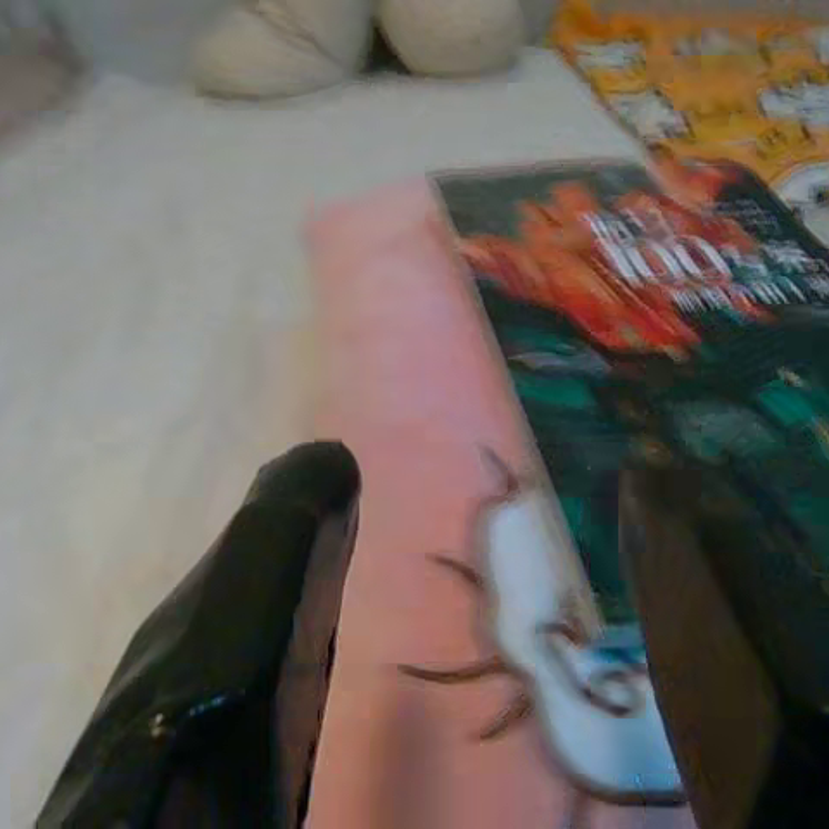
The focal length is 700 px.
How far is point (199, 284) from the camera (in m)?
0.58
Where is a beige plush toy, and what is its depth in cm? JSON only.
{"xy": [273, 47], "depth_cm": 95.1}
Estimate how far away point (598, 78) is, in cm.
91.2
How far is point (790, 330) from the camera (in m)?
0.23
